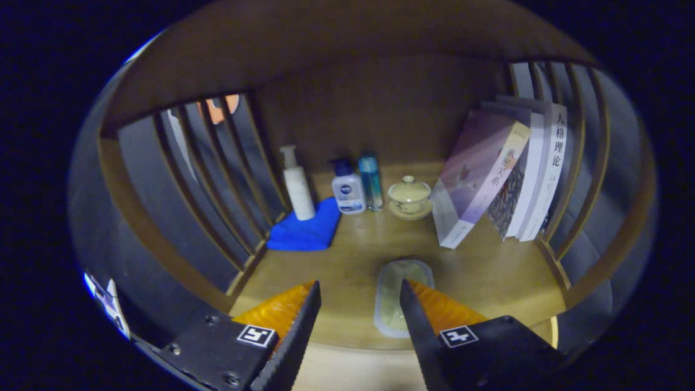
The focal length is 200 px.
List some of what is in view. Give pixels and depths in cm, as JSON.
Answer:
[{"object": "saucer", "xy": [410, 215], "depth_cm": 35.9}, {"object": "blue cloth", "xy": [307, 229], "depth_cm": 37.3}, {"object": "white pump bottle", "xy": [297, 189], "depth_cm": 40.3}, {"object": "blue tube", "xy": [370, 180], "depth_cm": 38.1}, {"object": "wooden countertop", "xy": [489, 270], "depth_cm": 21.7}, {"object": "small lotion bottle", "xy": [348, 192], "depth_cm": 39.4}]

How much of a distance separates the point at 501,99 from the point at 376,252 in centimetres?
38.5

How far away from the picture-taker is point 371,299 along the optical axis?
0.234 metres

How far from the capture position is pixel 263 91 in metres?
0.326

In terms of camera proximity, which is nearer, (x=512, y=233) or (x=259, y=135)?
(x=512, y=233)

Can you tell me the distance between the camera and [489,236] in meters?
0.275

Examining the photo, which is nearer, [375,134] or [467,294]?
[467,294]

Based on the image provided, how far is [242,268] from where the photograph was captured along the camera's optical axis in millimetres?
301

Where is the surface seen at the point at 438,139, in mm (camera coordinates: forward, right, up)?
(337, 170, 125)

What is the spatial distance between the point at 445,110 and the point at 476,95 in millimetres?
77

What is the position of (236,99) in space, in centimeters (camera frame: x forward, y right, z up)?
(30.8, -23.0, 22.3)

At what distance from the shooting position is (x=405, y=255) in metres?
0.294

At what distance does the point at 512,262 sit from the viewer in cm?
21.0

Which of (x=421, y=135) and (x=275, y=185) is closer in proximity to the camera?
(x=421, y=135)

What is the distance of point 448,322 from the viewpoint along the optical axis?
69 millimetres

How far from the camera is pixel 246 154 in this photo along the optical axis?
1.194 feet

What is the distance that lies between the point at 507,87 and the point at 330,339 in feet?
1.853

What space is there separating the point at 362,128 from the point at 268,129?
197 millimetres
